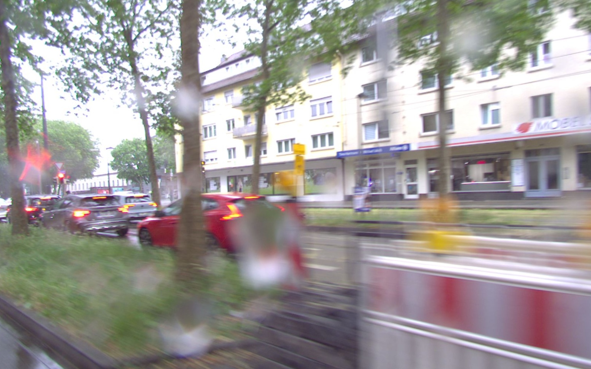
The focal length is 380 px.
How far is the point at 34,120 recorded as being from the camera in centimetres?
2409

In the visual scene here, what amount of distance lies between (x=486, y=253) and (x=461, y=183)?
21.7 metres

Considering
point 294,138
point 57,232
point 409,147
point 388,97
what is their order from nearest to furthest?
1. point 388,97
2. point 57,232
3. point 409,147
4. point 294,138

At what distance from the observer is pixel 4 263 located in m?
7.57

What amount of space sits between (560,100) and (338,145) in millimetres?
14461

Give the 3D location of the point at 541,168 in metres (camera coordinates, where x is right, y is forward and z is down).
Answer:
(13.50, 20.75, -0.87)

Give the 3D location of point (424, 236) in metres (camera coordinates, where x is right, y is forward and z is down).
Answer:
(3.44, 10.08, 1.33)

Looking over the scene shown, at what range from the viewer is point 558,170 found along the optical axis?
20299mm

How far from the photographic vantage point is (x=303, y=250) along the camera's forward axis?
9.07m

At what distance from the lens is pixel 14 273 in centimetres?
677

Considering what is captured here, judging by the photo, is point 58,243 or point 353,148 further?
point 353,148

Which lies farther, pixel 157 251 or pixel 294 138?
pixel 294 138

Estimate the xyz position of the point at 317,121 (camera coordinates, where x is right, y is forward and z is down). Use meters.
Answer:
(1.78, 31.03, -4.96)

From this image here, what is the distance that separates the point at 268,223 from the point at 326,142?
2331 cm

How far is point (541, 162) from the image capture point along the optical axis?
2077 centimetres

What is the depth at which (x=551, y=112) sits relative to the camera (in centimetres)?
2038

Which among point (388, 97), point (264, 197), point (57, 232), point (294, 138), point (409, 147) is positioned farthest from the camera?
point (294, 138)

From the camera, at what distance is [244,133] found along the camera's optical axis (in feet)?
115

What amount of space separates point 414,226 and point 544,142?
47.7 feet

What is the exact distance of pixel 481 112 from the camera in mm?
22918

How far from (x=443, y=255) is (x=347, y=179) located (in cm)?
1873

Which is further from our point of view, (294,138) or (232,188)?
(232,188)

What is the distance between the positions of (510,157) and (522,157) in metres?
2.96
